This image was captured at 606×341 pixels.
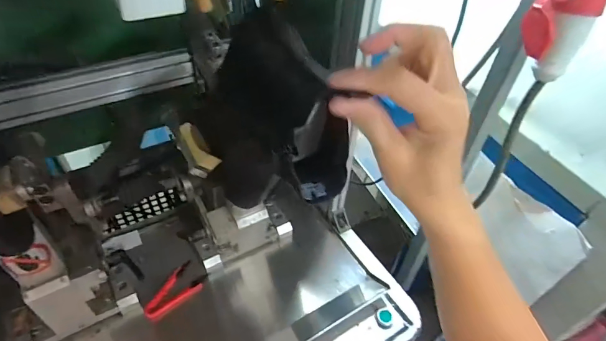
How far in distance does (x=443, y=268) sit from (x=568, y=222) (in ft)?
1.492

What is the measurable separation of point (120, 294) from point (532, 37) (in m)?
0.694

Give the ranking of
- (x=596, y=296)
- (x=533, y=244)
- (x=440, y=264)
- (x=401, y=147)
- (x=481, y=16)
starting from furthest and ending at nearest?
(x=533, y=244), (x=596, y=296), (x=481, y=16), (x=440, y=264), (x=401, y=147)

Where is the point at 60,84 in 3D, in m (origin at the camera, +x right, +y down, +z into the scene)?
(-0.381, -0.134, 0.574)

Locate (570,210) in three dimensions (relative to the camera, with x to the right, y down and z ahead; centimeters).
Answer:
(44.3, 6.5, 60.4)

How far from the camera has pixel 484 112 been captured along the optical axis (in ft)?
1.835

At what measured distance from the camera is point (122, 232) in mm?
717

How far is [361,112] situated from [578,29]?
326 millimetres

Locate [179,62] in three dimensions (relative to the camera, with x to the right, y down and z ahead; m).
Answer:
(-0.227, -0.199, 0.673)

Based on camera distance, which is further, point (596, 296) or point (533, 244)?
point (533, 244)

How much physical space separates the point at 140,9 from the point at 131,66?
425 millimetres

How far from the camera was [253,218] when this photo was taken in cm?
61.2

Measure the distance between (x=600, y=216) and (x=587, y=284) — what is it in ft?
0.430

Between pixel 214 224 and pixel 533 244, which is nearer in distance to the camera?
pixel 214 224

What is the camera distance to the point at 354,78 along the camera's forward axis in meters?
0.227

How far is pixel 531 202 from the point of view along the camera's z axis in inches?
26.03

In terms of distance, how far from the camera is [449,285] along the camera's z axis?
1.017 ft

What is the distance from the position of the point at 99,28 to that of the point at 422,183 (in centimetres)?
80.2

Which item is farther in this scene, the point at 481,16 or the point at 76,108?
the point at 76,108

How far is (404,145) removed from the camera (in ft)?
0.780

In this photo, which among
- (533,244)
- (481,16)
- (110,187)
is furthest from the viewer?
(110,187)

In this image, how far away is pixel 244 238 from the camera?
665mm

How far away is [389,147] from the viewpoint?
0.237 m
